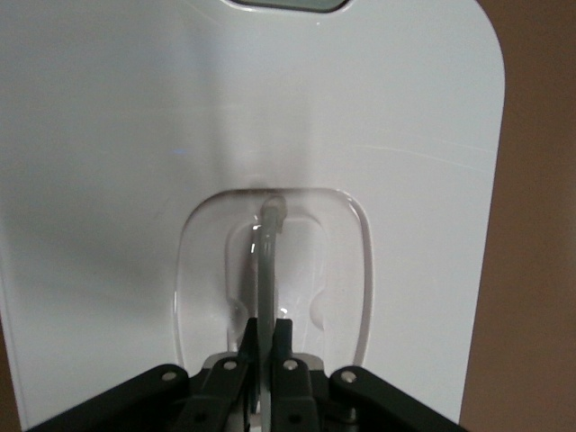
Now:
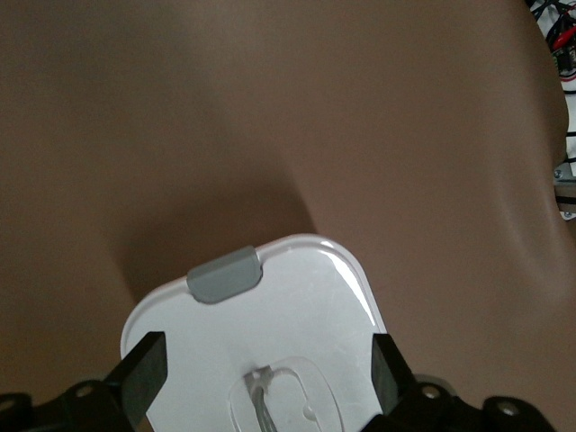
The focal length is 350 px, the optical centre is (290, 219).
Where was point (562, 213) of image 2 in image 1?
out of view
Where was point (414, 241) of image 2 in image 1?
hidden
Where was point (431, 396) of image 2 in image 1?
on the gripper
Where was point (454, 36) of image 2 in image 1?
out of view
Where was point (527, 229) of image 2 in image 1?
out of view
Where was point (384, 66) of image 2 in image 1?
out of view
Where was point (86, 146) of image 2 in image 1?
out of view
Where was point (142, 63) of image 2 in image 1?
out of view
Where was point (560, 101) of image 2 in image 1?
out of view
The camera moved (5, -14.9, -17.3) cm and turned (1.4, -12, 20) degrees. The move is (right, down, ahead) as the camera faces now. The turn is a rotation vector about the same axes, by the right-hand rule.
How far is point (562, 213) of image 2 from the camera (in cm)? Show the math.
Match in image 1: out of view, so can't triangulate
Depth ≈ 48.7 cm
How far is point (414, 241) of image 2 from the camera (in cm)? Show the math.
Match in image 1: hidden, so can't triangulate
Depth ≈ 48.7 cm
